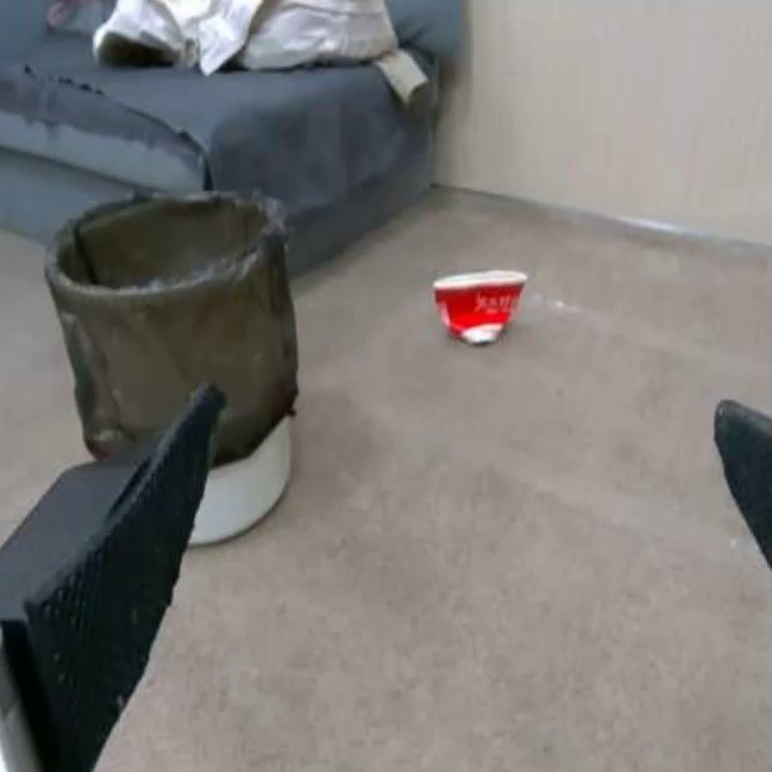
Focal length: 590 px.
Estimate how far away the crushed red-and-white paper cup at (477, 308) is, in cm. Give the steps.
Physical span ≈ 13.6 cm
Edges: (441, 313), (517, 304)
Span in the image = √((517 − 441)² + (313 − 304)²) = 77 px
Depth = focal length × physical span ÷ span in the image = 590 × 13.6 ÷ 77 = 104.2 cm
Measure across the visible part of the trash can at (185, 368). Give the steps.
Physical span ≈ 23.0 cm
Edges: (75, 381), (296, 356)
Span in the image = √((296 − 75)² + (381 − 356)²) = 222 px
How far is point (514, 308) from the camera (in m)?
1.128
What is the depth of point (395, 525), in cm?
70.8
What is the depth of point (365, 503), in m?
0.738
